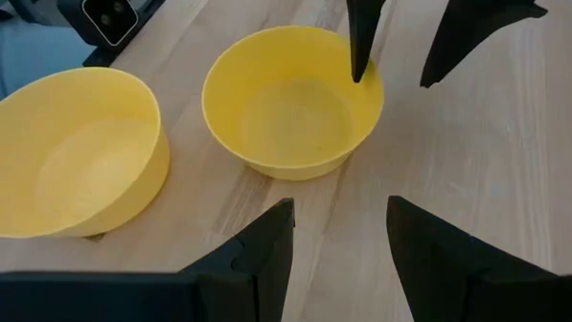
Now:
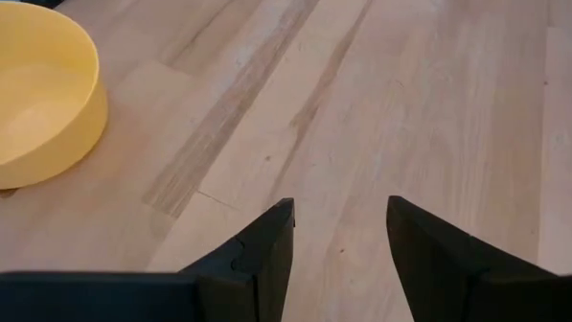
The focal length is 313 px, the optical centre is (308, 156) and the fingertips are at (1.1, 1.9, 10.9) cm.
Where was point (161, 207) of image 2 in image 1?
[231, 232]
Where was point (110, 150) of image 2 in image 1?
[176, 186]
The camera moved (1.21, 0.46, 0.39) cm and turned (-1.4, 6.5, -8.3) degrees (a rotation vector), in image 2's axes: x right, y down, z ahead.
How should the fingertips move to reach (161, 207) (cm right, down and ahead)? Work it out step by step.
Same point in image 1: (231, 232)
Lens distortion: small
With the camera's turn undone = (231, 232) rotated by (1.4, -6.5, 8.3) degrees = (183, 212)
Disparity in x = 183 - 161 = 22 px
Pixels from centre = 183 - 308 = -125 px
Depth = (focal length * move right - pixels from centre * move ahead) / disparity = (313 * 1.21 - (-125) * 0.39) / 22 = (378.73 - (-48.75)) / 22 = 427.48 / 22 = 19.4 cm
Right of the camera = (x - centre x) * depth / focal length = (161 - 308) * 19.4 / 313 = -9.1 cm
Down from the camera = (y - centre y) * depth / focal length = (207 - 156) * 19.4 / 313 = 3.2 cm
Offset = (right, down, depth) - fingertips = (-9.1, 3.2, 19.4) - (1.1, 1.9, 10.9) = (-10.2, 1.3, 8.5) cm
Between the fingers? no
